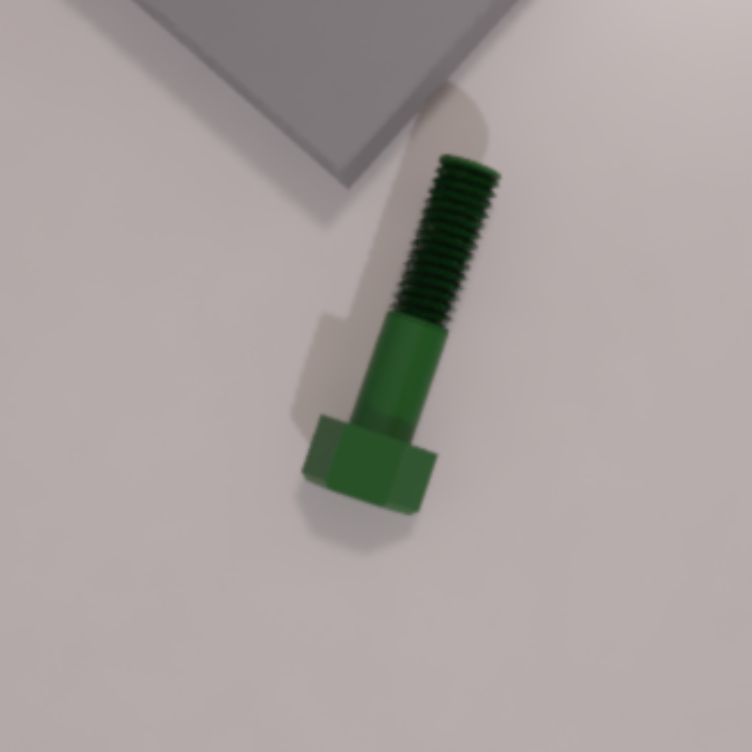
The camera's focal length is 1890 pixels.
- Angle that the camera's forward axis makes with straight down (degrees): 5
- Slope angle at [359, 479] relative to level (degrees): 2
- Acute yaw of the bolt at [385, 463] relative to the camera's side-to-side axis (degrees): 71
